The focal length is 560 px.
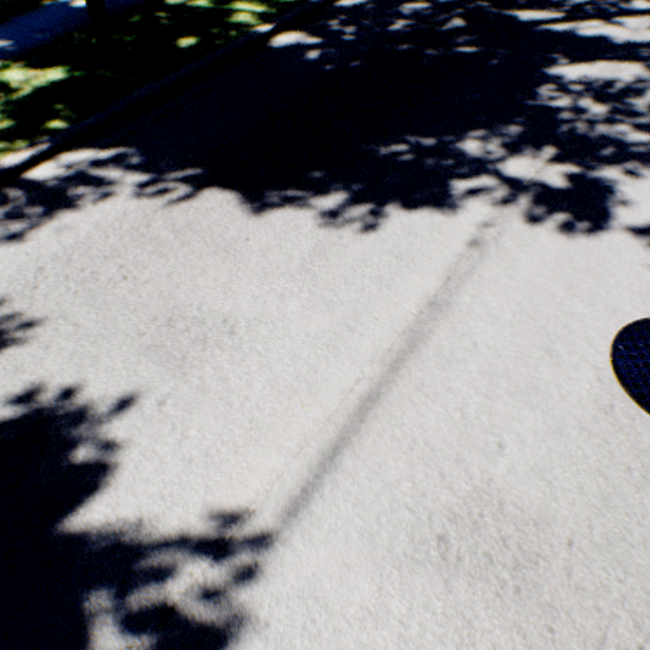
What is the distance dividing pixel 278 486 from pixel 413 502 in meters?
0.89

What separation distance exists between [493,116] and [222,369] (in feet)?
15.4

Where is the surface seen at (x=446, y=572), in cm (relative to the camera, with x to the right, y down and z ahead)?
(73, 149, 335)

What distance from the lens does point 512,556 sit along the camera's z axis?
3.42m

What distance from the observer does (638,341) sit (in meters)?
4.51

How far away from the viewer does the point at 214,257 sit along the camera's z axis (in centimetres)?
511

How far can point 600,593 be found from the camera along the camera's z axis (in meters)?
3.29

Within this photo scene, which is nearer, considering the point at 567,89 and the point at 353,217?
the point at 353,217

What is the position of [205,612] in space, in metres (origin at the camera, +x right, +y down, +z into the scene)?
(-0.69, 1.66, 3.19)

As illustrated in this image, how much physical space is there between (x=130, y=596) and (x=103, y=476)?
2.71 ft

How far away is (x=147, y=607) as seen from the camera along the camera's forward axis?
3199 mm

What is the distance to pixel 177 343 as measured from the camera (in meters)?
4.46

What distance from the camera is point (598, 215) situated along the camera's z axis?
554cm

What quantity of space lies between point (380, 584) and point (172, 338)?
95.6 inches

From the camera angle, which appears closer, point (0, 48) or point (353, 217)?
point (353, 217)

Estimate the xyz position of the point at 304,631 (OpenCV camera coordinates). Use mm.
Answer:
(-113, 1736, 3129)

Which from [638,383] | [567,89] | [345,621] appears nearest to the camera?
[345,621]

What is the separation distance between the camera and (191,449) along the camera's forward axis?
3.85 metres

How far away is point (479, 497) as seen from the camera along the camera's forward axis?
3.66 meters

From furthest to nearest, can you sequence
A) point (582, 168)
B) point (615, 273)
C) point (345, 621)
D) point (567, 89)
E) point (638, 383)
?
point (567, 89) > point (582, 168) > point (615, 273) > point (638, 383) > point (345, 621)

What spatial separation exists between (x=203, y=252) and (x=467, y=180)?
9.33 feet

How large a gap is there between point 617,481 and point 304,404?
2186 mm

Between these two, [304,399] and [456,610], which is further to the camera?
[304,399]
